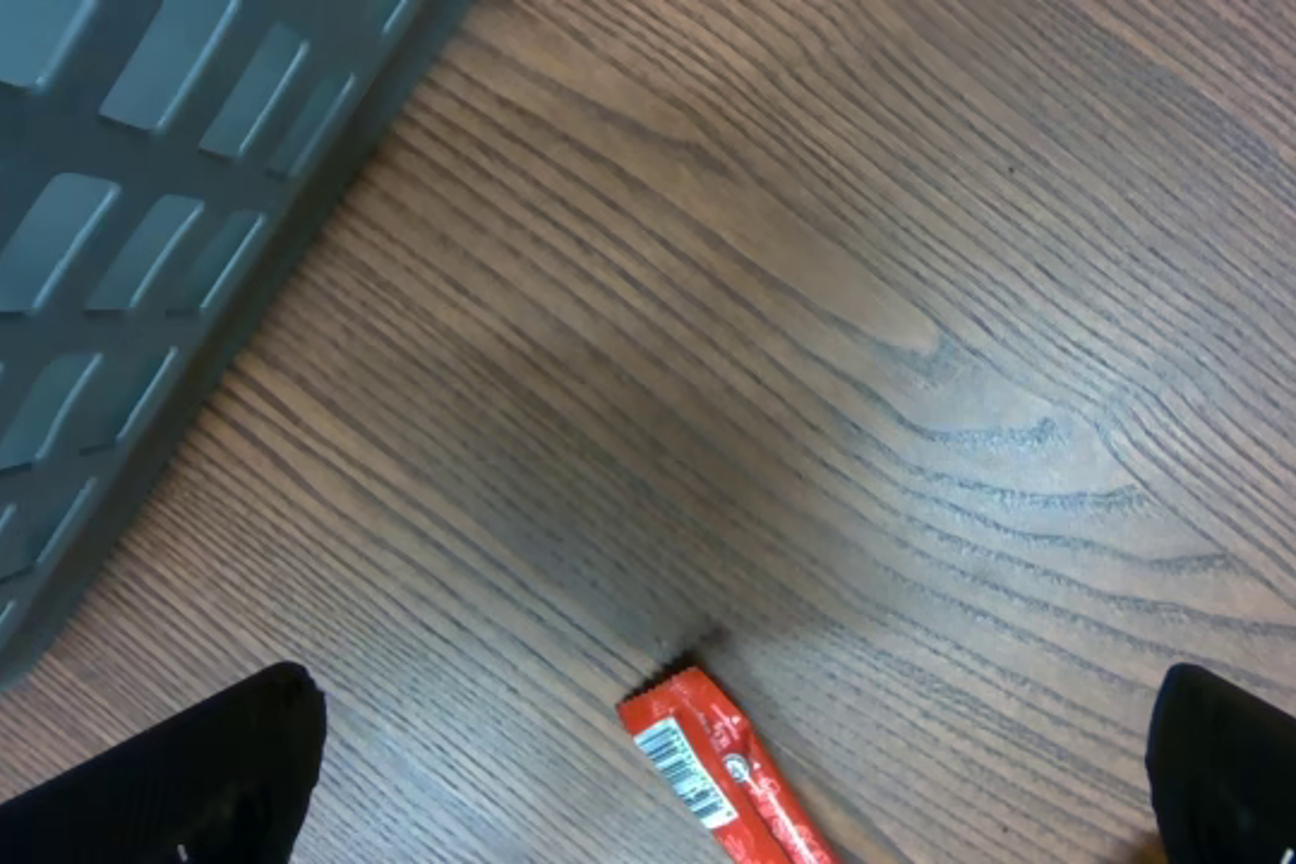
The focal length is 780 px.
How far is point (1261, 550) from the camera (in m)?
0.219
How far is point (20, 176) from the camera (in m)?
0.116
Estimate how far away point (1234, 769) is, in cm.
7.8
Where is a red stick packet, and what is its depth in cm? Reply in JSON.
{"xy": [687, 723], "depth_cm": 21.7}
